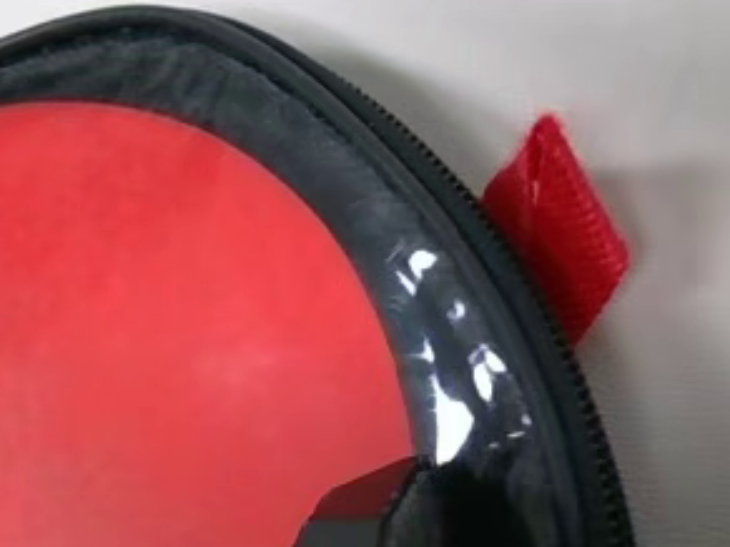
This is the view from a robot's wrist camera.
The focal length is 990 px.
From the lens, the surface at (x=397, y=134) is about 0.115 m away.
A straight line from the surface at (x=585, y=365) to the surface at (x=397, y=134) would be 0.034 m long.
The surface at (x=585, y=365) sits 0.115 m from the camera.
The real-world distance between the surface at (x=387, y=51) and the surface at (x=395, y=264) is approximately 0.049 m.
